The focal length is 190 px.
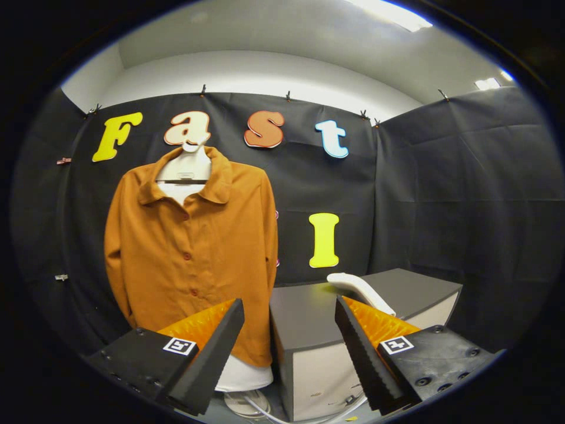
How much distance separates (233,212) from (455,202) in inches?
39.37

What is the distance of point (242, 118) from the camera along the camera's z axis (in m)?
0.866

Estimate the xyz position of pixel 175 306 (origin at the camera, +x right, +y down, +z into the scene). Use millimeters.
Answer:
(-258, 250, 349)

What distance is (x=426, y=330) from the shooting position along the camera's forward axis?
0.194ft

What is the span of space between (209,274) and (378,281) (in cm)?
49.5

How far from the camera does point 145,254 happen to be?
0.347m

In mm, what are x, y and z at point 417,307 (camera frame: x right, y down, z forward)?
(308, 247, 307)

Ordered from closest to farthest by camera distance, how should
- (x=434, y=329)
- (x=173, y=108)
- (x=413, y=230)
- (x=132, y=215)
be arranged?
(x=434, y=329) → (x=132, y=215) → (x=173, y=108) → (x=413, y=230)

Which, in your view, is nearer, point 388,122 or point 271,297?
point 271,297

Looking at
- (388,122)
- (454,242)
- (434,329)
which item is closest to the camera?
(434,329)

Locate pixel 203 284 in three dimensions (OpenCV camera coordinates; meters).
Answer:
(-0.179, 0.184, 0.379)

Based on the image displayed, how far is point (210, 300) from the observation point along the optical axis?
14.75 inches

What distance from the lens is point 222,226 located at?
411 millimetres

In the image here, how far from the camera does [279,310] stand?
15.26 inches

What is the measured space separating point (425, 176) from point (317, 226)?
2.277ft

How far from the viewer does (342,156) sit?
100.6cm

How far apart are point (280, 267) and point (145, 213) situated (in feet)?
2.272

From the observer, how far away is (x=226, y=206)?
1.376ft

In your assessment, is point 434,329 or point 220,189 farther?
point 220,189

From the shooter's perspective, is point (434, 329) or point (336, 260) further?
point (336, 260)

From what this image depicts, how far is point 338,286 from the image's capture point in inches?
19.29

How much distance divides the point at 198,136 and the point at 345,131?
33.05 inches

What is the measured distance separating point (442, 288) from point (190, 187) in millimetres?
742
